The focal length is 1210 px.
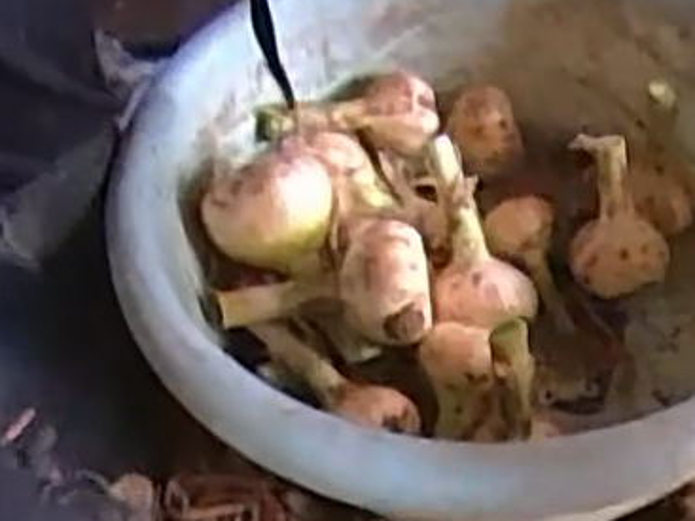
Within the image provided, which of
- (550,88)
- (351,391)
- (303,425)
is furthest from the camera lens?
(550,88)

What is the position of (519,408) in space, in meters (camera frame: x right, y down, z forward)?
(0.072, 0.062, 0.501)

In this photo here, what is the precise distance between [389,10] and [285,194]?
5.63 inches

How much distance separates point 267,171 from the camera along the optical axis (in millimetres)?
552

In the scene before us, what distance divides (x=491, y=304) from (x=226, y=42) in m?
0.18

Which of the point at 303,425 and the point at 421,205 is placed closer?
the point at 303,425

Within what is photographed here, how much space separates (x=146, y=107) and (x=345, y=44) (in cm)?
12.6

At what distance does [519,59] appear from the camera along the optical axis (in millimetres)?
671

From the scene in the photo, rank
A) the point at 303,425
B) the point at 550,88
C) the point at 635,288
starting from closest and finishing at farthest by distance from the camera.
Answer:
the point at 303,425
the point at 635,288
the point at 550,88

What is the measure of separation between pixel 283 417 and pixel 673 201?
27.0 centimetres

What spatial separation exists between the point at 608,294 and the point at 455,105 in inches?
5.37

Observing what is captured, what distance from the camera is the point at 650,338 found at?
0.59m

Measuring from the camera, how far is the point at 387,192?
2.074 feet

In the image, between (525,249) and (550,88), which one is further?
(550,88)

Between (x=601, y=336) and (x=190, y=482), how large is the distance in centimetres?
20.7

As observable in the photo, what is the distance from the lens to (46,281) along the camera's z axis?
0.54 m

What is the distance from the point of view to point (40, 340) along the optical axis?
531 millimetres

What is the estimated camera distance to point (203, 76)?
59.9 centimetres

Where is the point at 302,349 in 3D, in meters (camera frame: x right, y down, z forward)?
(-0.020, 0.041, 0.561)

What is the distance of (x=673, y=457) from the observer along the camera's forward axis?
415 mm

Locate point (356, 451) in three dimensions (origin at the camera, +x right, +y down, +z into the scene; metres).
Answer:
(0.004, 0.069, 0.434)

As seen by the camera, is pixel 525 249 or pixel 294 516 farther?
pixel 525 249

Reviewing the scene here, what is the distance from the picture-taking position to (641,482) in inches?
16.35
